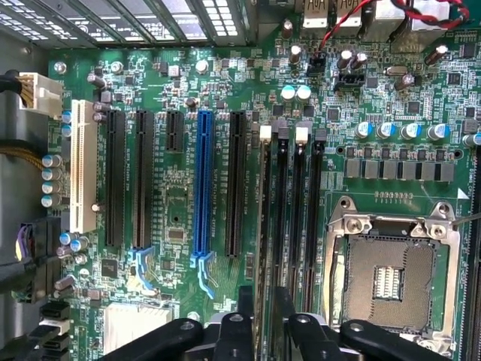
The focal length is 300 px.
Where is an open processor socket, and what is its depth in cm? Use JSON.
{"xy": [387, 271], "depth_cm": 18.0}
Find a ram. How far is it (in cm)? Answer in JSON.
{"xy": [264, 225], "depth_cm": 18.7}
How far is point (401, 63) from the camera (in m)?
0.17
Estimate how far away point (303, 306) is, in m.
0.19
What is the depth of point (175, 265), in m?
0.20
